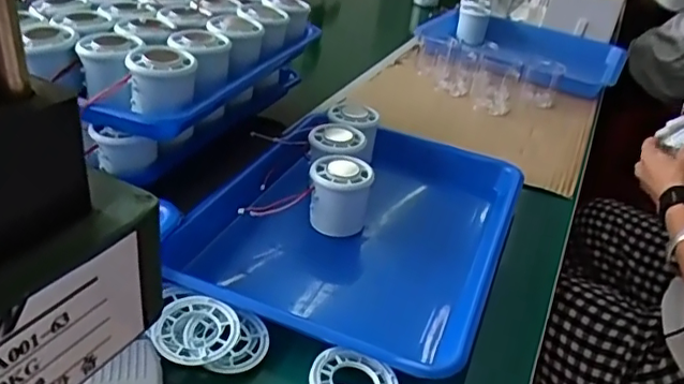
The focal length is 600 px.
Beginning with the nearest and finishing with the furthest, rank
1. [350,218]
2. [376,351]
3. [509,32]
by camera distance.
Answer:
[376,351]
[350,218]
[509,32]

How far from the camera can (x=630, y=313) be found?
0.827m

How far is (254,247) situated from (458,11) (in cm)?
73.9

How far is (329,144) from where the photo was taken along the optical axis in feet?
1.906

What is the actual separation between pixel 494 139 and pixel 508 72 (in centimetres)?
11.2

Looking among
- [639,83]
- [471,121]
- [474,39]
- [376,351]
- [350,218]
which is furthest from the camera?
[639,83]

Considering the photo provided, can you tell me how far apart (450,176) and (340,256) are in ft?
0.566

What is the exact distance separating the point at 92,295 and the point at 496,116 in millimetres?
790

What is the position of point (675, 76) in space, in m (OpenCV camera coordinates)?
(1.081, -0.373, 1.944)

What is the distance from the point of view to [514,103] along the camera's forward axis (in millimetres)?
876

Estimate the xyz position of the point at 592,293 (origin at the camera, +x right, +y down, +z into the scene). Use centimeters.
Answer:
(36.2, 14.6, 86.9)

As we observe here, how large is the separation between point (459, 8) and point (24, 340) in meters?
1.133

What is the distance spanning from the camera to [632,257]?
1.054m

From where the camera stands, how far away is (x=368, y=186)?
1.730ft

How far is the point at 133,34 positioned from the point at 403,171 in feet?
1.037

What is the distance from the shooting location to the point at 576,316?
33.35 inches

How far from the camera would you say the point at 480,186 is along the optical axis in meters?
0.665

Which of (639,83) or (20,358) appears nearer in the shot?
(20,358)

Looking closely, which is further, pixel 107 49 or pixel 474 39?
pixel 474 39

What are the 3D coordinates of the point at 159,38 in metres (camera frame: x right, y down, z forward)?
(-0.169, -0.142, 0.555)

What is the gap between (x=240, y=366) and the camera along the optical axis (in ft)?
1.317

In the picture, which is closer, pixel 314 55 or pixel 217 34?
pixel 217 34

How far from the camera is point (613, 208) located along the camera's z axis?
1156 mm
